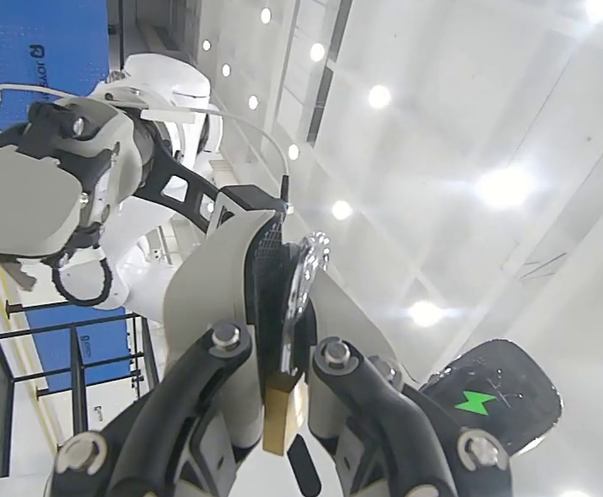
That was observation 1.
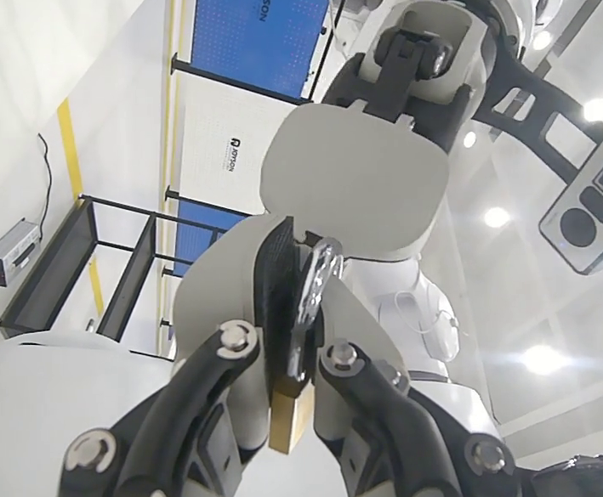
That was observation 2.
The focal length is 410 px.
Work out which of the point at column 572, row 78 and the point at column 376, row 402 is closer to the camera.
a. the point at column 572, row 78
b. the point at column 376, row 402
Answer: b
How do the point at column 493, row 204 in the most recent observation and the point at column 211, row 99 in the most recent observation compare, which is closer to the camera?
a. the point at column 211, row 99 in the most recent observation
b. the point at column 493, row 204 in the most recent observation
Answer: a
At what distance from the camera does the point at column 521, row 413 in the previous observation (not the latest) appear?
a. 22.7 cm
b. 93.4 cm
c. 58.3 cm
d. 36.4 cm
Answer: c
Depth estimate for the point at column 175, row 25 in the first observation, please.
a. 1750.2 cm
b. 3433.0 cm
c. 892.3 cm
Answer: c
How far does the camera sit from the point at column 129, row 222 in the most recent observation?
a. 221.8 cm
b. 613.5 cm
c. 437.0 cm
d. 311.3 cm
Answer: d
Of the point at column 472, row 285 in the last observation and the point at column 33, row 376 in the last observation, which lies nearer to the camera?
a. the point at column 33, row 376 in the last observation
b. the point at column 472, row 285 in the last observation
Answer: a
